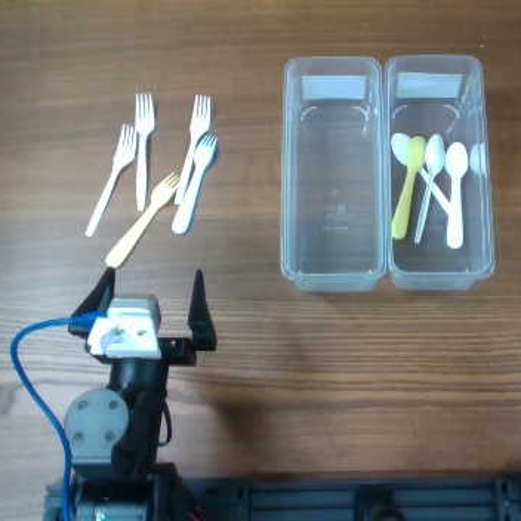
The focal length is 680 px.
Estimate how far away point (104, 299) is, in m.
0.75
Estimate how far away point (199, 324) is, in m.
0.69
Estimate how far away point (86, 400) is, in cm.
59.6
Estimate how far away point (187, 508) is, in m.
0.74
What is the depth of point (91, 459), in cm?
57.6
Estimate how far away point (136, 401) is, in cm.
66.7
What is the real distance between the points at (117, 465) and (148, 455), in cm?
6.7
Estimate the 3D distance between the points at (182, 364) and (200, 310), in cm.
7.0
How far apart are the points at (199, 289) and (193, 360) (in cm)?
7.7
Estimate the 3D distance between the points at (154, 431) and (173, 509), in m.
0.09
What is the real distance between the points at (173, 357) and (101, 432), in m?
0.13
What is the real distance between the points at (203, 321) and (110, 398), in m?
0.13
